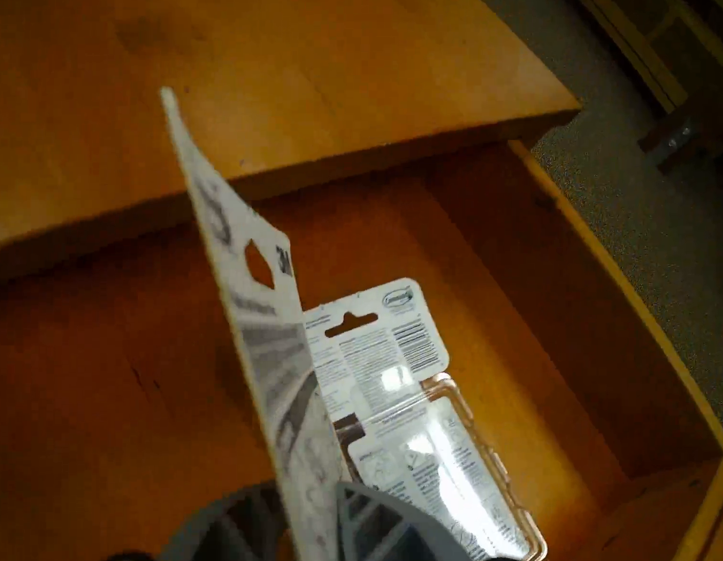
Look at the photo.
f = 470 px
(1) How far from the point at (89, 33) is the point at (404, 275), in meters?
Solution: 0.226m.
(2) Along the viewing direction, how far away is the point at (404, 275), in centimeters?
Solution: 32.4cm.
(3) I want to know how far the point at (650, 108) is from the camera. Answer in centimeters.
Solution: 239.7cm.
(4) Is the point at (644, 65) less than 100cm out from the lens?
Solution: No.
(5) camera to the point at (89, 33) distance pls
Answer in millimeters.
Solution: 180mm.
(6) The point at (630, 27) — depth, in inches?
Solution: 94.8in.
